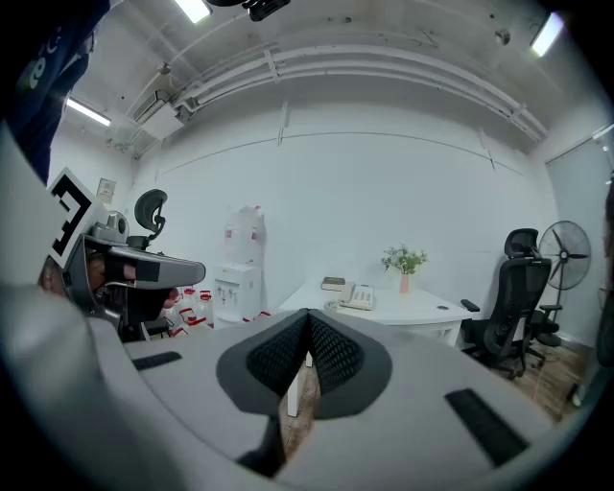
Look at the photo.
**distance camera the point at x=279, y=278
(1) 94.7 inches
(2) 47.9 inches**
2

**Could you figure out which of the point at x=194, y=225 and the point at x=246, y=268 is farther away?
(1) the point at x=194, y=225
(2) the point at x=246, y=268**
1

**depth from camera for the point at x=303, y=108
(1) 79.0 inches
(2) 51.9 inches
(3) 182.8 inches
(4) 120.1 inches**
2

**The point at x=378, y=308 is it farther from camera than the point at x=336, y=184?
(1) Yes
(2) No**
2

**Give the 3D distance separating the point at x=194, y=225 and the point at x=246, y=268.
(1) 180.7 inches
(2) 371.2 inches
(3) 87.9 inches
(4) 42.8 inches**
4

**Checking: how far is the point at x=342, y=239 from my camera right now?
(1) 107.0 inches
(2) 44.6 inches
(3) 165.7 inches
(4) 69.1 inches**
2

